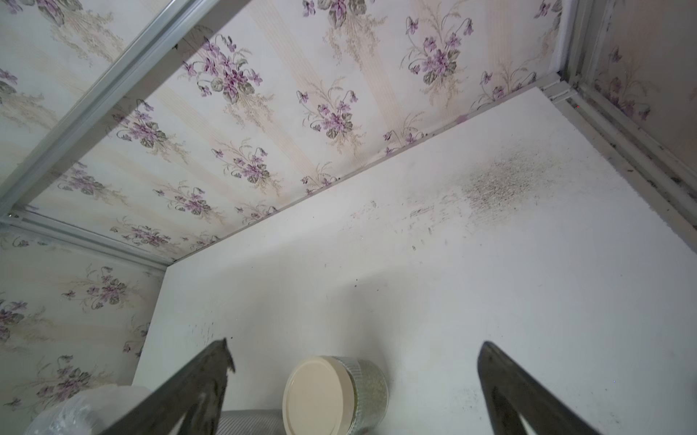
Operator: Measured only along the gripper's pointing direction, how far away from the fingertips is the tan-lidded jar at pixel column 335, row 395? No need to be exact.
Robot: Approximately 8 centimeters
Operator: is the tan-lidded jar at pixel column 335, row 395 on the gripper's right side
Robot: No
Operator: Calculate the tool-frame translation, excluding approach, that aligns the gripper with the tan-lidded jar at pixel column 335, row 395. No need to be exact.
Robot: Left: 2 centimeters, then down: 17 centimeters
